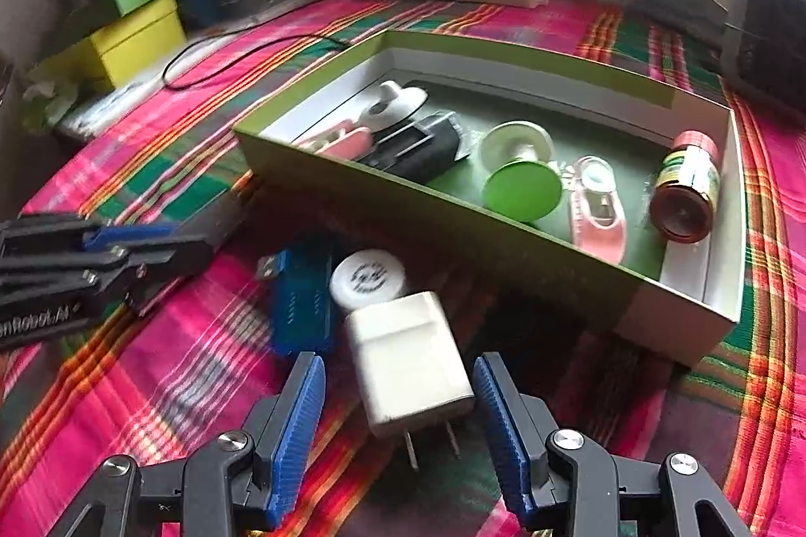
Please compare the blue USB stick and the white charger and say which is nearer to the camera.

the white charger

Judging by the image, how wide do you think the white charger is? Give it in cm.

3.2 centimetres

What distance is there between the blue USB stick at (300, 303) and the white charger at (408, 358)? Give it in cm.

4.9 centimetres

